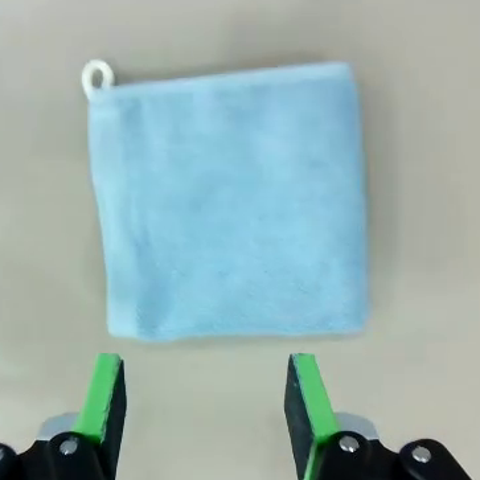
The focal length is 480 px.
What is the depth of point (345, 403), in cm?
33.5
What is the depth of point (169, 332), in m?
0.342
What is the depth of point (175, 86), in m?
0.299
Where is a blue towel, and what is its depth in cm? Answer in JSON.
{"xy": [229, 176], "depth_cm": 30.7}
